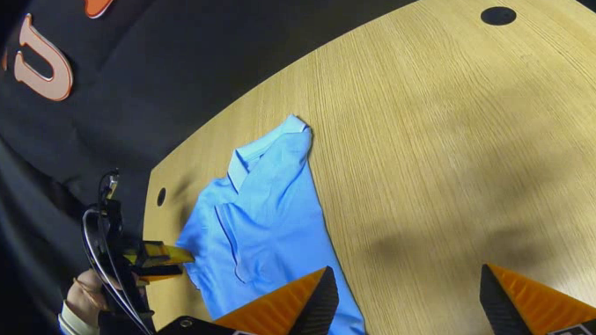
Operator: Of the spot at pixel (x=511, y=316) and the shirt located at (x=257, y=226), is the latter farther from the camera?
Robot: Yes.
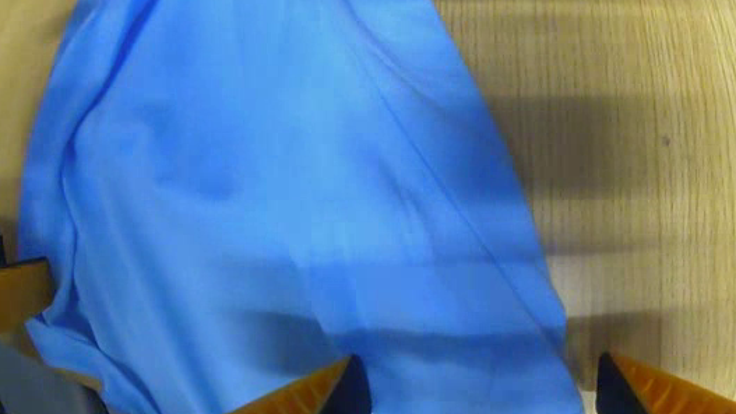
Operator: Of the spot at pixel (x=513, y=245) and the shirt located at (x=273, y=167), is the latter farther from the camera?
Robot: Yes.
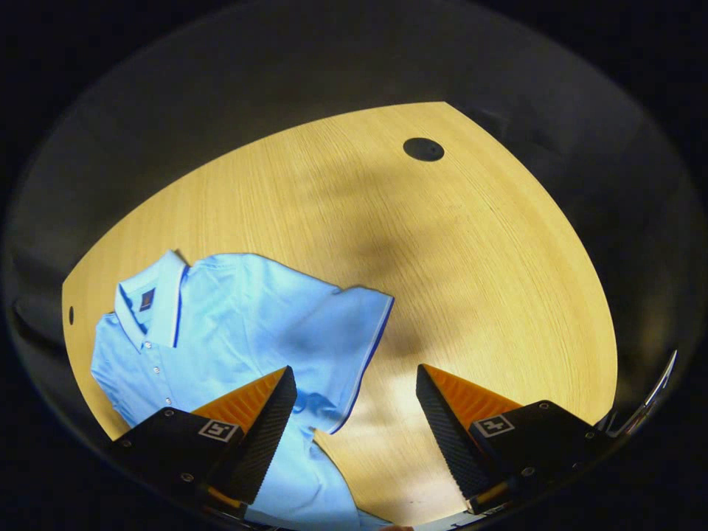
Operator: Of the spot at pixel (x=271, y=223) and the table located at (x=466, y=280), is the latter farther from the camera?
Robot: No.
